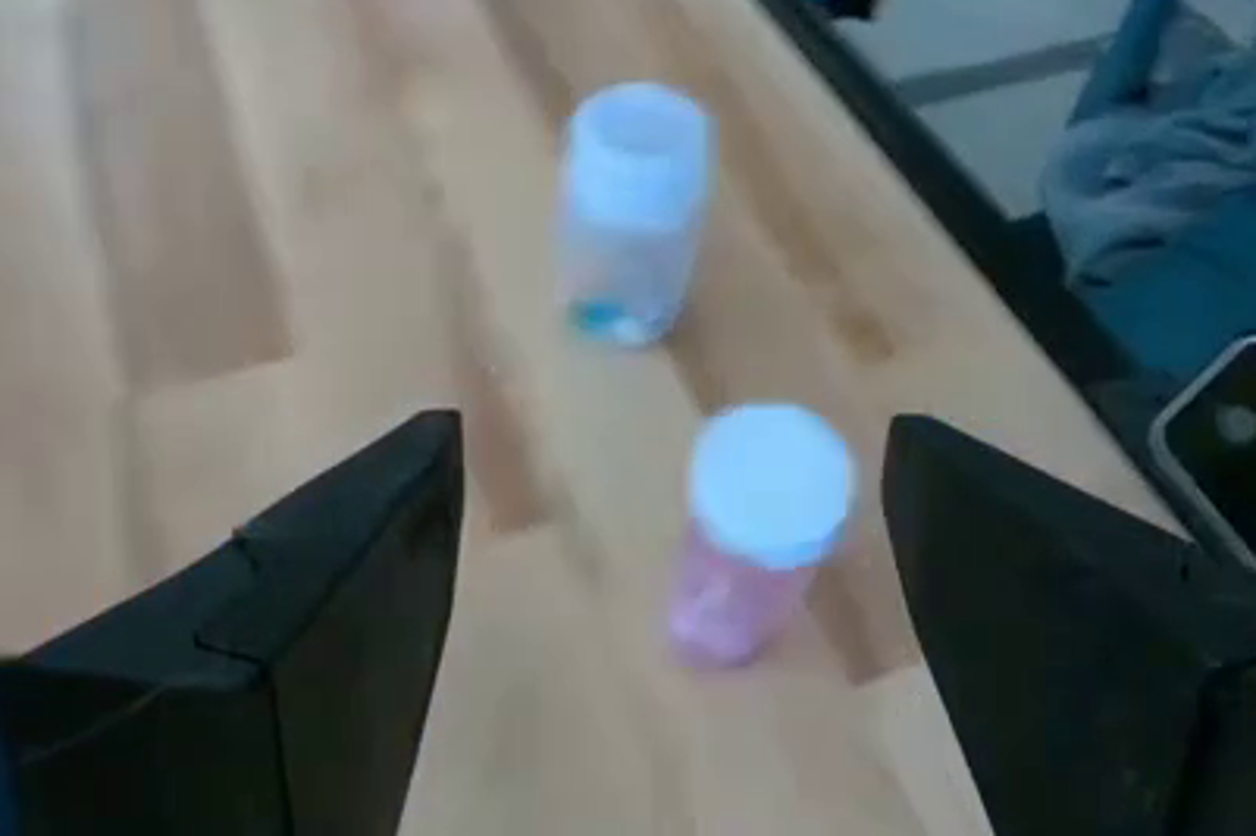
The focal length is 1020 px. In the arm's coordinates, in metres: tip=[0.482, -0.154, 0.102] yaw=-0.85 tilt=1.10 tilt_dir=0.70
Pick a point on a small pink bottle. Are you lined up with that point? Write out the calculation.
Small pink bottle: at (750, 536)
Going straight down, the gripper lands at: (625, 787)
Error right in the image ≈ 0.016 m
Error up in the image ≈ 0.020 m
Image right, in the arm's axes = (cos(yaw), sin(yaw)) = (cos(-0.85), sin(-0.85)) = (0.660, -0.751)
Image up, in the arm's axes = (-sin(yaw), cos(yaw)) = (0.751, 0.660)
Move = error right × image right + error up × image up = 0.016 × (0.660, -0.751) + 0.020 × (0.751, 0.660) = (0.026, 0.001) m
Target = tip + move = (0.482, -0.154) + (0.026, 0.001) = (0.508, -0.153) m
Length of the move = √(0.026² + 0.001²) = 0.026 m
Lined up (within 0.02 m)? 0.026 ≥ 0.02, so no
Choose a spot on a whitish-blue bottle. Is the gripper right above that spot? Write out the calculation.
Whitish-blue bottle: at (634, 214)
Going straight down, the gripper lands at: (625, 787)
Error right in the image ≈ -0.001 m
Error up in the image ≈ 0.101 m
Image right, in the arm's axes = (cos(yaw), sin(yaw)) = (cos(-0.85), sin(-0.85)) = (0.660, -0.751)
Image up, in the arm's axes = (-sin(yaw), cos(yaw)) = (0.751, 0.660)
Move = error right × image right + error up × image up = -0.001 × (0.660, -0.751) + 0.101 × (0.751, 0.660) = (0.075, 0.067) m
Target = tip + move = (0.482, -0.154) + (0.075, 0.067) = (0.557, -0.087) m
Length of the move = √(0.075² + 0.067²) = 0.101 m
Lined up (within 0.02 m)? 0.101 ≥ 0.02, so no
